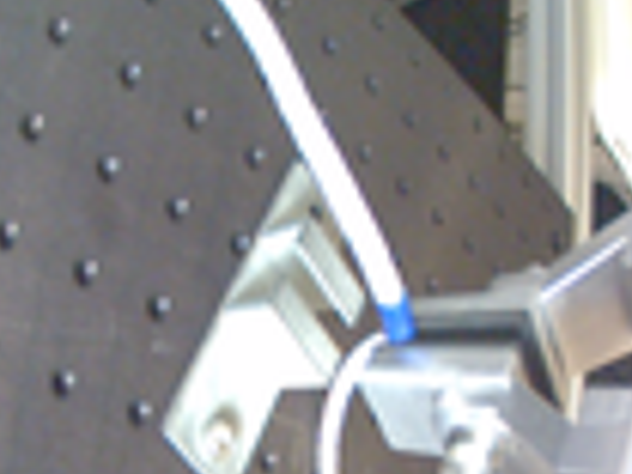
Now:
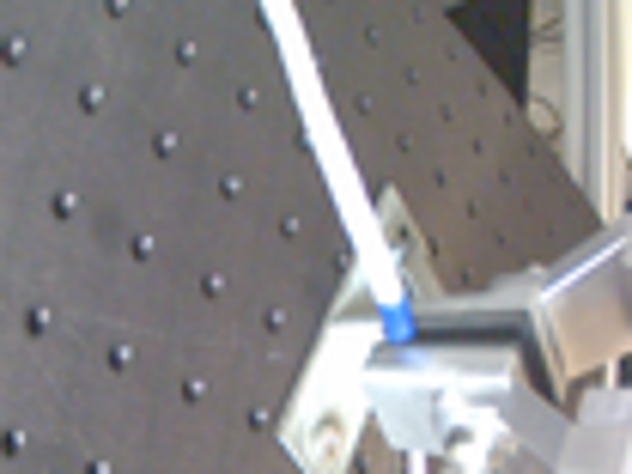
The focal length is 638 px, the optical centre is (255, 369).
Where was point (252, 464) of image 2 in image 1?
[133, 462]
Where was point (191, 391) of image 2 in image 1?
[63, 385]
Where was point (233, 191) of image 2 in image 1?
[112, 172]
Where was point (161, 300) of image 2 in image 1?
[27, 290]
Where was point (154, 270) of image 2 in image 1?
[20, 258]
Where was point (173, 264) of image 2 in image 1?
[41, 251]
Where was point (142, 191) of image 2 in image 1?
[8, 177]
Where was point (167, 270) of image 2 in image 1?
[34, 258]
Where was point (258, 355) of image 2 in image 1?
[139, 346]
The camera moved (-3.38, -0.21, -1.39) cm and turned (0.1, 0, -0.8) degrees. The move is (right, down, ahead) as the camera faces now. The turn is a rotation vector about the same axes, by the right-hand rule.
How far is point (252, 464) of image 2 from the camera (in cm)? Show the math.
Same point in image 1: (133, 462)
Lens distortion: too large to triangulate
Depth ≈ 19.2 cm
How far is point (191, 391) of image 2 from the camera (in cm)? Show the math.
Same point in image 1: (63, 385)
Lens distortion: small
Corrected for the turn = (63, 385) rotated by (-0.1, 0, 0.8) degrees = (63, 383)
Parallax in x = 63 - 191 = -128 px
Pixels from centre = 63 - 255 = -192 px
Depth = (focal length · move right - pixels from centre · move ahead) / parallax = (638 · (-3.38) - (-192) · (-1.39)) / (-128) = (-2156.44 - 266.88) / (-128) = -2423.32 / (-128) = 18.9 cm
